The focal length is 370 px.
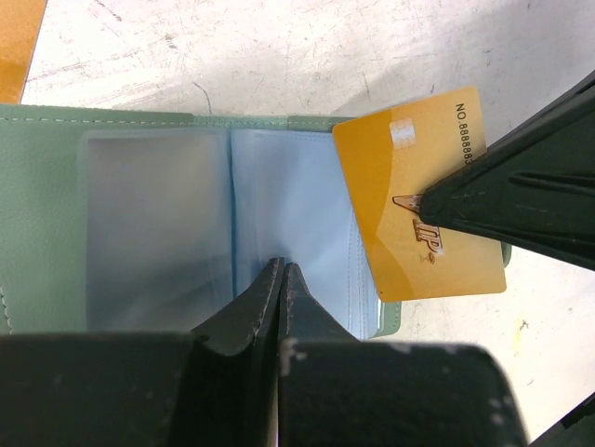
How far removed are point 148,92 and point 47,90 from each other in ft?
0.098

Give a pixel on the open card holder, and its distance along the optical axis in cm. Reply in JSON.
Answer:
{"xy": [42, 214], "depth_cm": 12.2}

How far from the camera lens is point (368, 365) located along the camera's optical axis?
0.104ft

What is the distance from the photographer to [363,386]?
3.0 cm

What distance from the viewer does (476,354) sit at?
0.033 m

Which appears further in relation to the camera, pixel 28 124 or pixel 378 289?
pixel 378 289

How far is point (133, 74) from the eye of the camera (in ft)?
0.400

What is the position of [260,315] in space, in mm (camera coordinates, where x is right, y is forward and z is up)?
(-8, 89, -21)

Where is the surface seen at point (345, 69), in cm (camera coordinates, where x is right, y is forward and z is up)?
(2.1, 15.0, 6.5)

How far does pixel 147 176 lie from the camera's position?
129 millimetres

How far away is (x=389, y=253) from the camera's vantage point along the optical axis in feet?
0.522

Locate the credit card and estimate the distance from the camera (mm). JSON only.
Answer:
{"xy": [418, 196], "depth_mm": 145}

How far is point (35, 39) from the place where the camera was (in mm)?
110

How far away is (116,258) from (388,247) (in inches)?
4.25

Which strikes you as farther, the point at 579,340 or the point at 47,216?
the point at 579,340

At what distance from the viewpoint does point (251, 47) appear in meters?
0.135

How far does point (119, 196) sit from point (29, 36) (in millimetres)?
53

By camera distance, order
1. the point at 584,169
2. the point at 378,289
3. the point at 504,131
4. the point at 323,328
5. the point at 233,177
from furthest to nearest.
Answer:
the point at 504,131 → the point at 378,289 → the point at 233,177 → the point at 584,169 → the point at 323,328

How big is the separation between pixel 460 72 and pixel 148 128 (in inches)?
5.65
